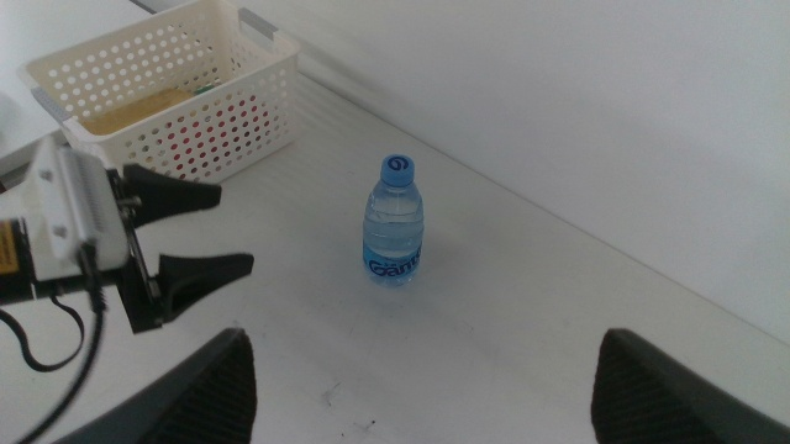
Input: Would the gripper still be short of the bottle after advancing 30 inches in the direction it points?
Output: No
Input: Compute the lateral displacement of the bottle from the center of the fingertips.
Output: Left by 0.3 inches
